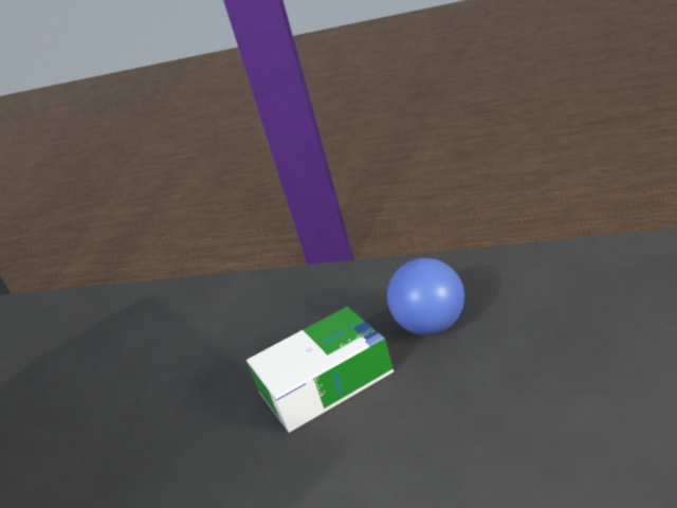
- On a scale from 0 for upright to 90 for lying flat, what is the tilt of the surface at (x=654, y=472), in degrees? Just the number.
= 90
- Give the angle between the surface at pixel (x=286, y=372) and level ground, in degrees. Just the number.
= 0
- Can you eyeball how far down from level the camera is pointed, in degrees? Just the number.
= 30
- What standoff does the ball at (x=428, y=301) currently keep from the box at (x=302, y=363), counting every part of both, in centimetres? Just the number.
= 1.7
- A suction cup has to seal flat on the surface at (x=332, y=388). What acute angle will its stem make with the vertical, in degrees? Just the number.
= 90
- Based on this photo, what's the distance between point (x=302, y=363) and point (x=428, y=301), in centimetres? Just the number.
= 7.4
